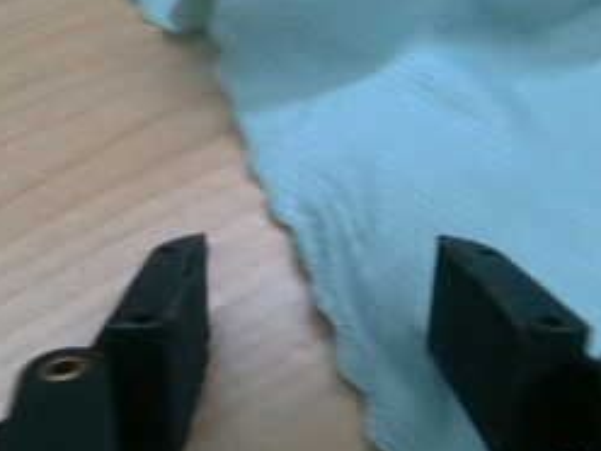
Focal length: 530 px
* **the spot at (129, 427) z distance from camera:** 7.0cm.
* **the cloth located at (541, 115) z distance from camera:** 15.1cm.
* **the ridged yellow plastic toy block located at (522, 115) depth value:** Ridged yellow plastic toy block not found.
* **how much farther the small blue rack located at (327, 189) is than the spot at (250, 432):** Not found.
